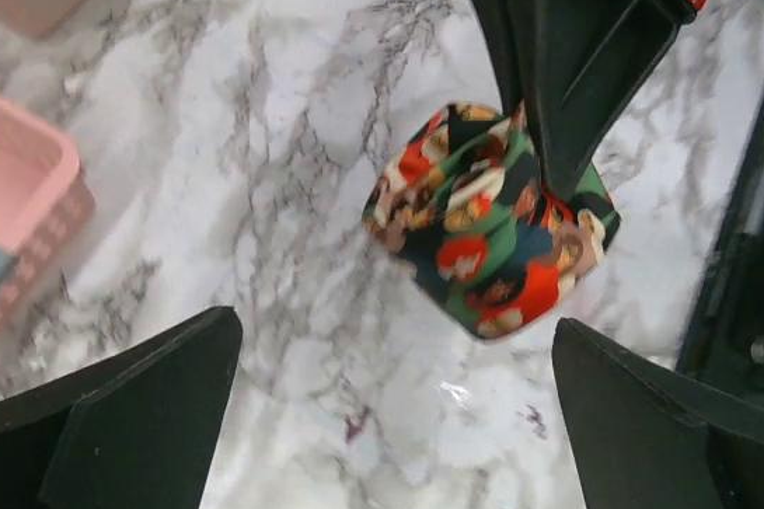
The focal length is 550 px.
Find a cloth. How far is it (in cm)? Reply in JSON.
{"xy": [460, 209], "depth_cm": 18.4}
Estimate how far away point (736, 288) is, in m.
0.475
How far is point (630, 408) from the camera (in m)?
0.094
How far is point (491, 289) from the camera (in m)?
0.194
